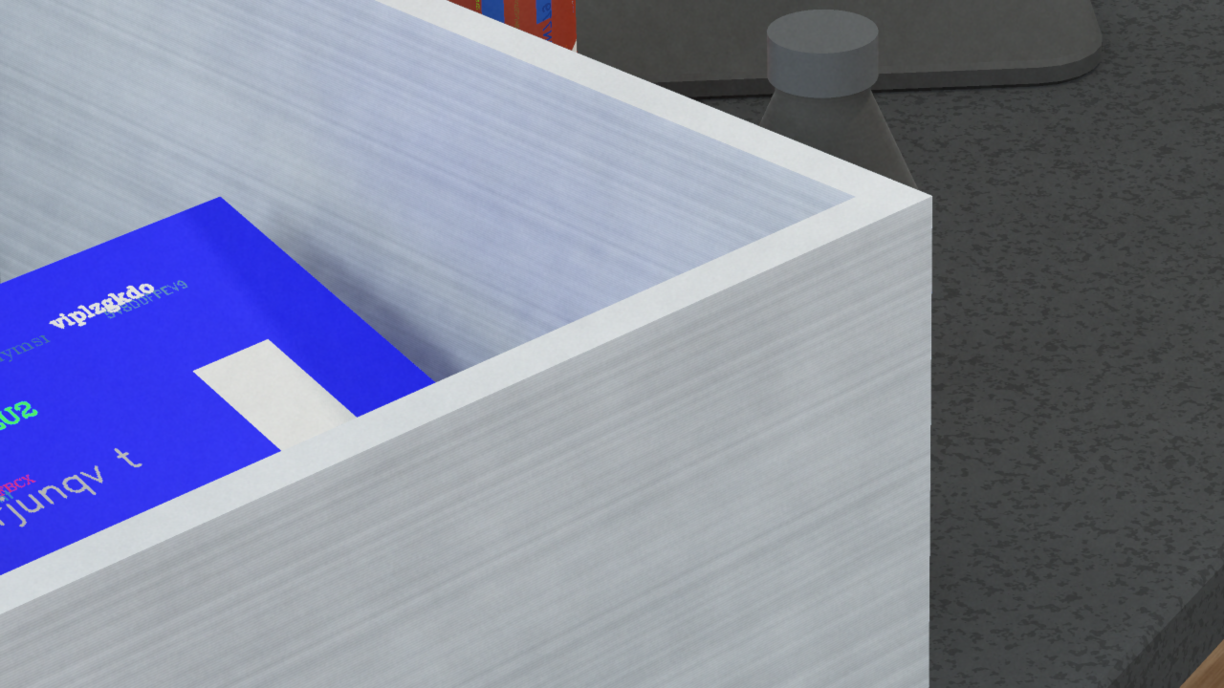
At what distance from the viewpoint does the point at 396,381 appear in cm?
132.9

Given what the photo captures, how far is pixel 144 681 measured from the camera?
1084mm

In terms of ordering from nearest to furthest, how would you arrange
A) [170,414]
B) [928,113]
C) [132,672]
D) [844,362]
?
[132,672] < [844,362] < [170,414] < [928,113]

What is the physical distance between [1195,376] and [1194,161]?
15.8 cm

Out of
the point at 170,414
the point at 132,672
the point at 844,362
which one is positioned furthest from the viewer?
the point at 170,414

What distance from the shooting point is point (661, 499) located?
1.19 metres

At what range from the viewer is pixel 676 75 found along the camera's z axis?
5.548 ft

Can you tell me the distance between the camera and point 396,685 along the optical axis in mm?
1142

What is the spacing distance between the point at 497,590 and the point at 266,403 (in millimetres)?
174

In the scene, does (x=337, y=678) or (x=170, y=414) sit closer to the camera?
(x=337, y=678)

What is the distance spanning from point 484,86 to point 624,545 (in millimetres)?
185

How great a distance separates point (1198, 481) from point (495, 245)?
23.8 cm

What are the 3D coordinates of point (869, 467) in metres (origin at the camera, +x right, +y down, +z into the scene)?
(0.065, 0.031, 1.241)

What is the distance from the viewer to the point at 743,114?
1.68m

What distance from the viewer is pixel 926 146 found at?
5.435ft

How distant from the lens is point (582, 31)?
172.7 centimetres

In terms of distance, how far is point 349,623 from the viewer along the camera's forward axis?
112.4 cm

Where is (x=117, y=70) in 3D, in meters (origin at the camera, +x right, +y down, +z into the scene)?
(-0.147, -0.081, 1.449)

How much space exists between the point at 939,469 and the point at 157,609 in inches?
16.61

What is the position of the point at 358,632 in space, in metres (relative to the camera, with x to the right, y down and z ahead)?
(-0.059, 0.066, 1.127)

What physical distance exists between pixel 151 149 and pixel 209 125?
0.110 feet

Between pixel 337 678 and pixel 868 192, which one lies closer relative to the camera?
pixel 337 678
